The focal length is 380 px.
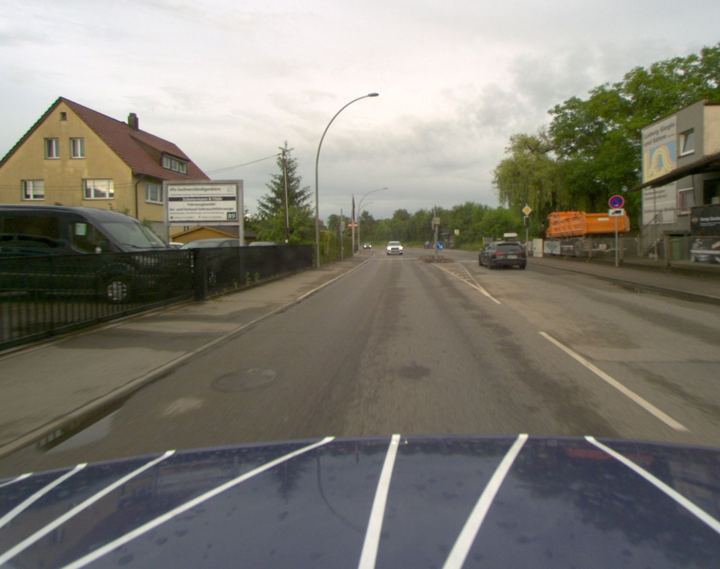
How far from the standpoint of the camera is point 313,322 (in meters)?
8.31

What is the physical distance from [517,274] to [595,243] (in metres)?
8.66

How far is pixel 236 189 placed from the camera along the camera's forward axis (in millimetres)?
13313

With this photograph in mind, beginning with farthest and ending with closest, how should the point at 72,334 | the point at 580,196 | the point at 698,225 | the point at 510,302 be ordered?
the point at 580,196 → the point at 698,225 → the point at 510,302 → the point at 72,334

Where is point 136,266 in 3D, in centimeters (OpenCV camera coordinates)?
(-446, -40, 811)

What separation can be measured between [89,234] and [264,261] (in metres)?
5.38

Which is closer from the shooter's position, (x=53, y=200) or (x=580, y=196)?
(x=53, y=200)

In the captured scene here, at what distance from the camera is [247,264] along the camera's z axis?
12661mm

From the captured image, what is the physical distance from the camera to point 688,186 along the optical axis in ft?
59.2

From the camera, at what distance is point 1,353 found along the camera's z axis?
6.38 m

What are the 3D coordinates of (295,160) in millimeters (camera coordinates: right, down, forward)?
(-4951, -9797, 29466)

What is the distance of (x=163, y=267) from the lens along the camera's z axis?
886 centimetres

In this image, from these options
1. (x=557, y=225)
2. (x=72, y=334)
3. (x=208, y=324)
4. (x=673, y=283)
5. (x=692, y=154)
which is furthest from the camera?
(x=557, y=225)

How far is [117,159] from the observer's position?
26.0 meters

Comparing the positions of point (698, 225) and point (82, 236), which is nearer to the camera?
point (82, 236)

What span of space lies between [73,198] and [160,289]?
78.2 feet

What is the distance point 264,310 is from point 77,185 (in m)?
24.4

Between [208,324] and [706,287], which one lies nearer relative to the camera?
[208,324]

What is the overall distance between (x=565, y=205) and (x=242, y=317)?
3802 centimetres

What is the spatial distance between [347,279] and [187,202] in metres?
7.06

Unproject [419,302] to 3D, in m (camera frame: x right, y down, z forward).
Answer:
(1.66, 0.47, 10.23)

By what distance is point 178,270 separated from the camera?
31.0 ft

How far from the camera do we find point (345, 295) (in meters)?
12.1
